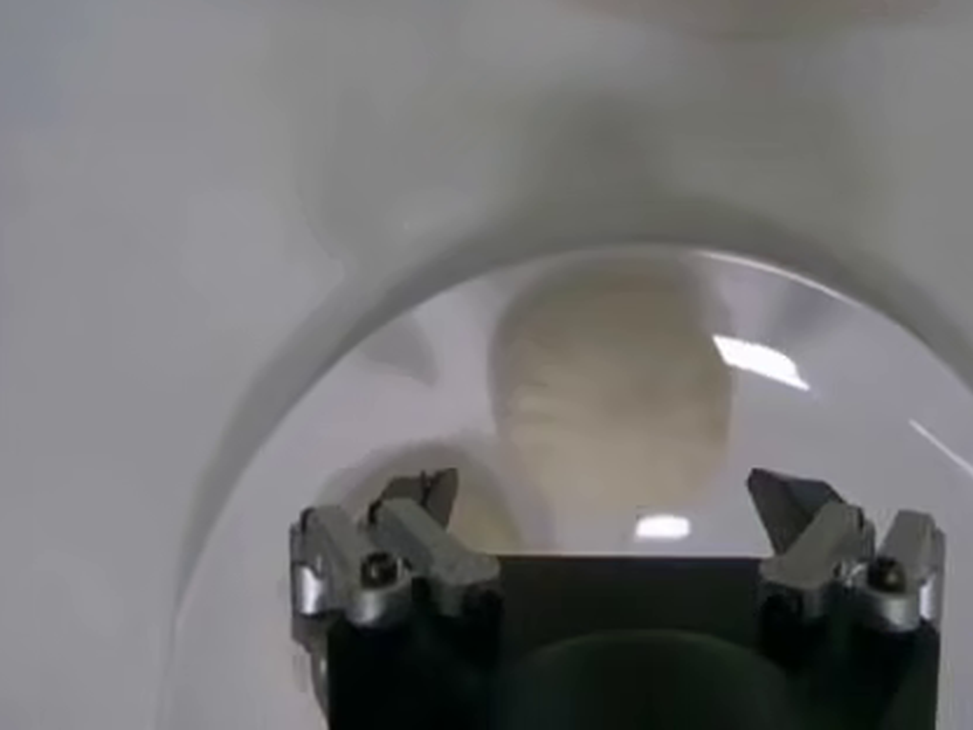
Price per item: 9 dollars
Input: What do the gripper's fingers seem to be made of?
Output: They seem to be made of grey metal.
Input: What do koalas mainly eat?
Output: Eucalyptus leaves
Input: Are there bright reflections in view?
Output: Yes, there are.
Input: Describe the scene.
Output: A dark gripper with grey fingers reaches over a shiny, round white dish on a pale surface. Pale beige, rounded items lie on the dish, and bright reflections show on its glossy surface. The image is rather blurry.
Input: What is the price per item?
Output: The price is 9 dollars per item.
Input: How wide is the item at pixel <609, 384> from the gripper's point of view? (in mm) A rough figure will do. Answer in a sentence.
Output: Measured across, the item at pixel <609, 384> comes to 84 millimeters.
